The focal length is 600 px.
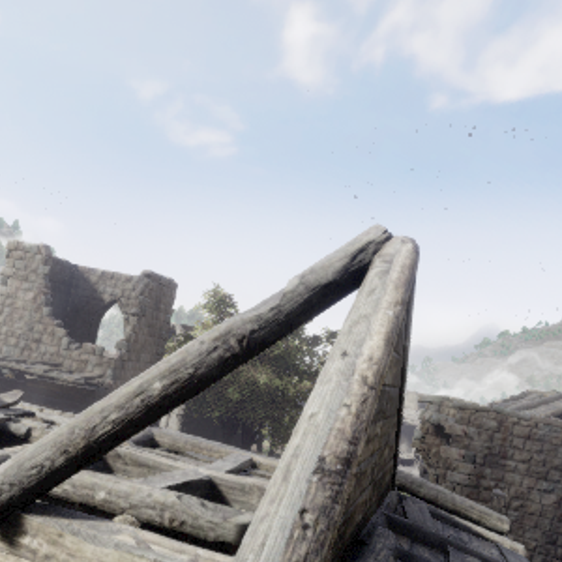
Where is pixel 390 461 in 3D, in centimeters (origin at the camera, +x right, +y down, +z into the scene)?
(154, 264, 848)

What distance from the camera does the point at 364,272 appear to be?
6163mm

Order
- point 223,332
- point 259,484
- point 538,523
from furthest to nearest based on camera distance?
1. point 538,523
2. point 259,484
3. point 223,332

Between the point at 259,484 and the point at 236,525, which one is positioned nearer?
the point at 236,525

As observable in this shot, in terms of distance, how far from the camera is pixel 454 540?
767cm

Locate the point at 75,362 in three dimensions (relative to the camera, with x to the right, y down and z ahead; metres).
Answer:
(-8.71, 3.55, 24.28)

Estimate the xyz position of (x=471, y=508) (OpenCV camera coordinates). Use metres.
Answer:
(3.71, 4.57, 11.75)

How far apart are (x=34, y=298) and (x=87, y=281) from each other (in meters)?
5.81

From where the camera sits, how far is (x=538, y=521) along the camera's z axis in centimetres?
2059

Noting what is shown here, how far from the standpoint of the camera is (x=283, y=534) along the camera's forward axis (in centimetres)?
282

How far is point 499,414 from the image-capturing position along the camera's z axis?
21509 millimetres

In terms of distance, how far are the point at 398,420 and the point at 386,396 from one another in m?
2.20

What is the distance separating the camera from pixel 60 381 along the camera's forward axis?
22239mm

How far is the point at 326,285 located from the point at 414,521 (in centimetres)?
435

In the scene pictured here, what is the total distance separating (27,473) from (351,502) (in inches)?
112

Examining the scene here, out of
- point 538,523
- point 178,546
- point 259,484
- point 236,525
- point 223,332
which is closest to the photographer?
point 178,546

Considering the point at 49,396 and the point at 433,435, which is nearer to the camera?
the point at 49,396

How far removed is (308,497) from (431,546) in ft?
17.5

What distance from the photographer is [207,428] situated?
38.8 metres

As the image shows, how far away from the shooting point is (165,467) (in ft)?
28.6

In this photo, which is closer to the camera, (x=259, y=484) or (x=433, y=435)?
(x=259, y=484)

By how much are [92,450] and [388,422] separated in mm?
3526

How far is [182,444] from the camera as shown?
1095cm
